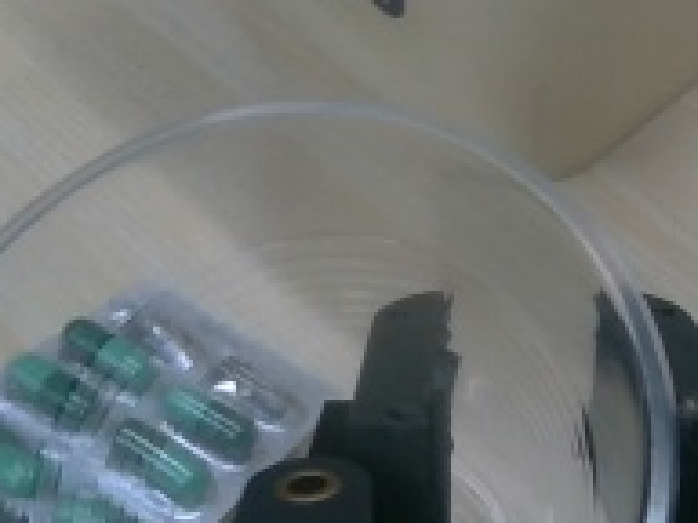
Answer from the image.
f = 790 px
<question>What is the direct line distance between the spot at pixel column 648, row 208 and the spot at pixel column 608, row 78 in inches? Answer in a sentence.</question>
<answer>As the crow flies, the spot at pixel column 648, row 208 to the spot at pixel column 608, row 78 is 1.4 inches.</answer>
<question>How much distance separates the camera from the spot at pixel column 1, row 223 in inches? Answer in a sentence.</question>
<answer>Seen from the camera, the spot at pixel column 1, row 223 lies at a depth of 8.1 inches.</answer>
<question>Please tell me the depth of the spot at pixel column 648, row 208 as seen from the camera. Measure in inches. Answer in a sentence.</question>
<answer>The camera depth at the spot at pixel column 648, row 208 is 7.2 inches.</answer>
